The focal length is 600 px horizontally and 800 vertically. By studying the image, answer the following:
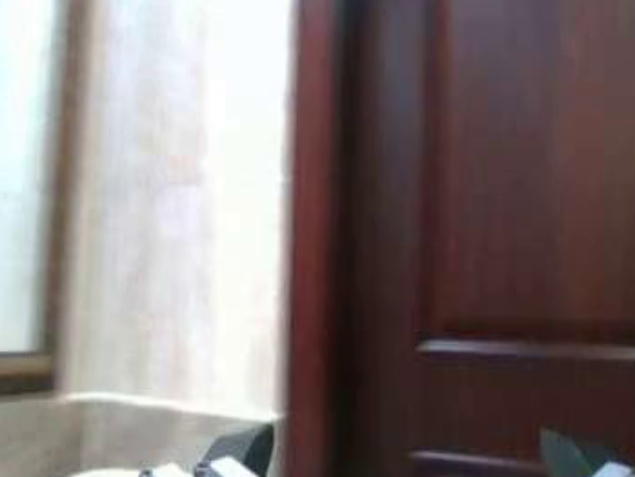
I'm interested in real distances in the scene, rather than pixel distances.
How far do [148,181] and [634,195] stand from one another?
75.6 centimetres

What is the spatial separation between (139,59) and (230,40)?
0.176m

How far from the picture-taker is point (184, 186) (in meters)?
0.989

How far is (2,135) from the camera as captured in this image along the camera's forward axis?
3.804 ft

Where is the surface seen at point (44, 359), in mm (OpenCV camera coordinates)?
(-402, 135, 922)

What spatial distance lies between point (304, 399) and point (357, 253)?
0.624 feet

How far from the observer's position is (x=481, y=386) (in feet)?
2.768

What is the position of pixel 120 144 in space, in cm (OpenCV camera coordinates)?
(-33.0, -11.9, 104.6)

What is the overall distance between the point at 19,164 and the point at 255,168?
48.5cm

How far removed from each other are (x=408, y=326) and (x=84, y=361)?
20.97 inches

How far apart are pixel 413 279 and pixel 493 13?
33.2 cm

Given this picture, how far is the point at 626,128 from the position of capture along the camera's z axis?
2.629 feet

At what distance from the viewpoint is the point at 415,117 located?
93.1 cm

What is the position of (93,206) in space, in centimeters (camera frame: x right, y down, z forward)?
(-37.3, -4.0, 104.0)

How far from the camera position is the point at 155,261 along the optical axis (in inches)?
39.28

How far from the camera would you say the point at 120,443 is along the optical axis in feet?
3.203

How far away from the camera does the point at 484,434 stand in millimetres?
835

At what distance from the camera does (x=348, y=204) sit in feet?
2.962
